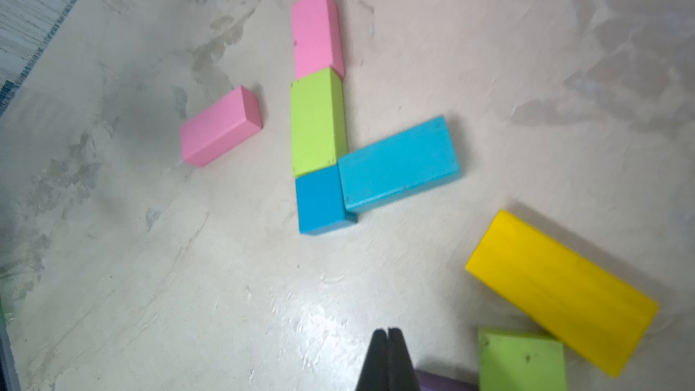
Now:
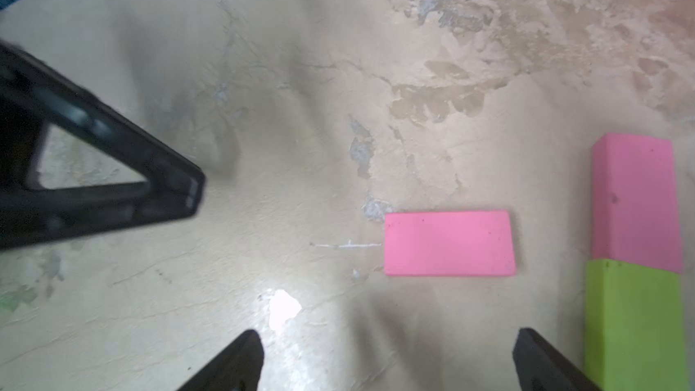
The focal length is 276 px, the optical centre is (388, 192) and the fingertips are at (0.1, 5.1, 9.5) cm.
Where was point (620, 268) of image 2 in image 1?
[299, 83]
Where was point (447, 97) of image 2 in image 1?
[222, 40]
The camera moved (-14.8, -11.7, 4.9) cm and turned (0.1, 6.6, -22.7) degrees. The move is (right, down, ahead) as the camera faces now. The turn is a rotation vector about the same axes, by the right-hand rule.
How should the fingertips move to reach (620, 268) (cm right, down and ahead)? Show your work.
Match in image 1: (299, 83)
Lens distortion: small
Corrected for the turn = (299, 83) rotated by (-0.1, -6.6, 22.7) degrees = (315, 47)
Shift in x = 315 - 620 = -305 px
Pixels from centre = 315 - 388 = -73 px
Depth = (focal length * move right - pixels from centre * move ahead) / shift = (276 * (-14.8) - (-73) * 4.9) / (-305) = (-4084.8 - (-357.7)) / (-305) = -3727.1 / (-305) = 12.2 cm
Right of the camera: about 10.3 cm
Down from the camera: about 3.1 cm
From the fingertips = (right, down, depth) - fingertips = (10.3, 3.1, 12.2) - (0.1, 5.1, 9.5) = (10.2, -2.0, 2.7) cm
Would closing now pinch that exact spot? no
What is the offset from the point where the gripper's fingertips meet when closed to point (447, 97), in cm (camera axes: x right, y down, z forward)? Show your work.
Match in image 1: (222, 40)
Lens distortion: small
Corrected for the turn = (222, 40) rotated by (-0.1, -6.6, 22.7) degrees = (255, -31)
Shift in x = 255 - 447 = -192 px
Pixels from centre = 255 - 388 = -133 px
Depth = (focal length * move right - pixels from centre * move ahead) / shift = (276 * (-14.8) - (-133) * 4.9) / (-192) = (-4084.8 - (-651.7)) / (-192) = -3433.1 / (-192) = 17.9 cm
Right of the camera: about 3.8 cm
Down from the camera: about -5.8 cm
From the fingertips = (right, down, depth) - fingertips = (3.8, -5.8, 17.9) - (0.1, 5.1, 9.5) = (3.7, -10.9, 8.4) cm
Would closing now pinch that exact spot? no
